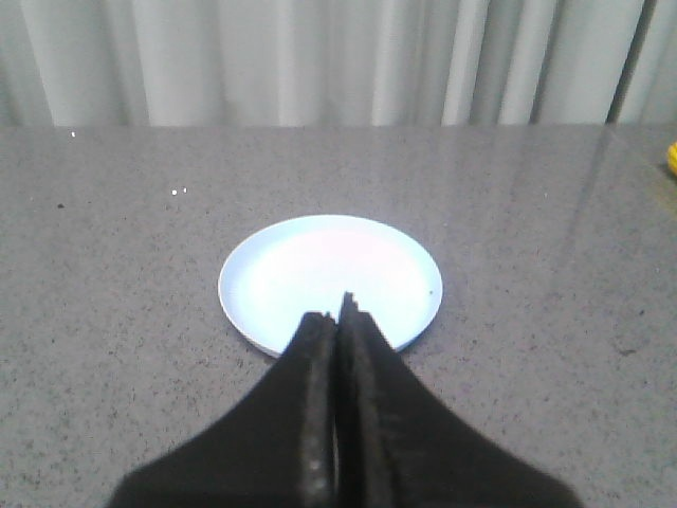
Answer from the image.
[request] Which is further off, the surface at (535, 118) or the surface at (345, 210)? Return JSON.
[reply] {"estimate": "surface at (535, 118)"}
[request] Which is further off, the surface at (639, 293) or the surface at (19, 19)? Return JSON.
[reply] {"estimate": "surface at (19, 19)"}
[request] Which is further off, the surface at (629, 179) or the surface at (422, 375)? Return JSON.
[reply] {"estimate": "surface at (629, 179)"}
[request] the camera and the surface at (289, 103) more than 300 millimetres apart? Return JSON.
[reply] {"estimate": true}
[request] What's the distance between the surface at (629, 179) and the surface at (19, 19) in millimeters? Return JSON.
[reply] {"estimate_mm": 767}
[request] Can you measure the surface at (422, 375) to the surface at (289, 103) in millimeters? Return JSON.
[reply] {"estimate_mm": 466}
